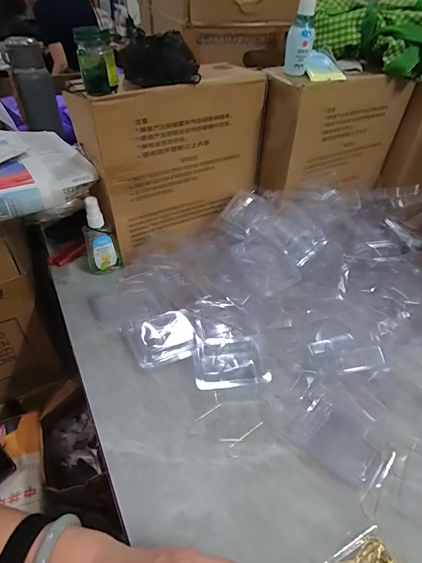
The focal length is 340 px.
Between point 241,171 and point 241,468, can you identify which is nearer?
point 241,468

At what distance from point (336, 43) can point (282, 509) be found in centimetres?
69.2

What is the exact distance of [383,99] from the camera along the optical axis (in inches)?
23.70

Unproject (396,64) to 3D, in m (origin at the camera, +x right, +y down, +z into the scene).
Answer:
(0.300, -0.351, 0.554)

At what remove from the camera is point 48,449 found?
2.219ft

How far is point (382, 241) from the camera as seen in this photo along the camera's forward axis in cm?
56.1

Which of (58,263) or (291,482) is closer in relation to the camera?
(291,482)

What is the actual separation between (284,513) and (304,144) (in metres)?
0.517

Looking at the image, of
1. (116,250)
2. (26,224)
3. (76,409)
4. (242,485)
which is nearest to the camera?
(242,485)

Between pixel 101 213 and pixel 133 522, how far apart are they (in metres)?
0.404

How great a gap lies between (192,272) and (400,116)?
501 millimetres

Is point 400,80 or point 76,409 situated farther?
point 76,409

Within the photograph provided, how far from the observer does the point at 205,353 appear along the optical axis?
0.458m

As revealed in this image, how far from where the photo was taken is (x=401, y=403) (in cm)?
41.6

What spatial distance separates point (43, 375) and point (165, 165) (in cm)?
58.0

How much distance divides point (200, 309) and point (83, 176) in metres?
0.257

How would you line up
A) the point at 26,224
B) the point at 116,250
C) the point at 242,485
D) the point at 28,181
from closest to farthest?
the point at 242,485 → the point at 28,181 → the point at 116,250 → the point at 26,224

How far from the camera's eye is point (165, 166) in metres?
0.531

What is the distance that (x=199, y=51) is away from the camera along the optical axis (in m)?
0.672

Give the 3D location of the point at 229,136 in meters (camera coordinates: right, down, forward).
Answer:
(0.030, -0.237, 0.557)

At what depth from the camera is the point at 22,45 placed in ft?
2.359

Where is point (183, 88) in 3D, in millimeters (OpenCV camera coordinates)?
(-38, -268, 475)

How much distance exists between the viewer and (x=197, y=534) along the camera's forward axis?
320mm
